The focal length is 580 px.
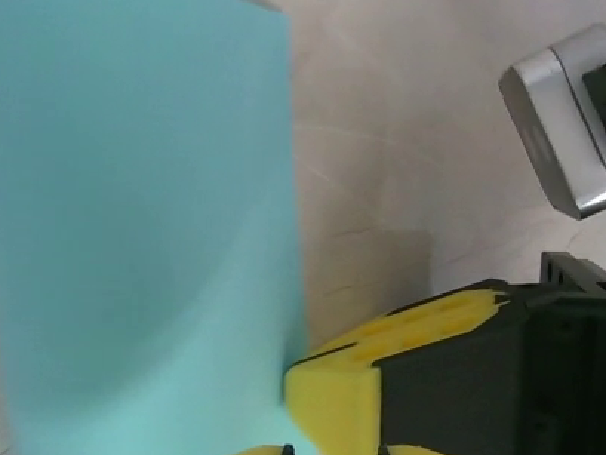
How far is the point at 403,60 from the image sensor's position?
0.182m

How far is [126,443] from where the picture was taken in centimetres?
14.4

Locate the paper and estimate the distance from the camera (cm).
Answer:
[134, 224], 14.0 cm

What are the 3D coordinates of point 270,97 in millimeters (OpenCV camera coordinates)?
(-8, -34, 157)

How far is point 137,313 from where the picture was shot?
0.142 m

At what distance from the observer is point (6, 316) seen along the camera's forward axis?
0.413ft

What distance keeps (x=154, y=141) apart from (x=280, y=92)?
0.038m

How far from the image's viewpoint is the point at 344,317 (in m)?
0.181

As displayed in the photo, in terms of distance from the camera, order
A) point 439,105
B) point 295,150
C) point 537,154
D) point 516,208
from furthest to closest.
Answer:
point 516,208 → point 439,105 → point 295,150 → point 537,154

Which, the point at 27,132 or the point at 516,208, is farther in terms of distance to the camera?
the point at 516,208

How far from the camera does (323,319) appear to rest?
17.6cm

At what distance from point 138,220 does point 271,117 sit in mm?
45

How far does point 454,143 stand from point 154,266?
11.2 cm

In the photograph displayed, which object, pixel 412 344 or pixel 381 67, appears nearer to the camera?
pixel 412 344

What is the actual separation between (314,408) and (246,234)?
5.0 centimetres

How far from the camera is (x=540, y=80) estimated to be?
0.429 ft

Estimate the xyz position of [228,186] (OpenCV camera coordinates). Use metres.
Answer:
(-0.019, -0.011, 0.153)

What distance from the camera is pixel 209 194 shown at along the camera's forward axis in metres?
0.150
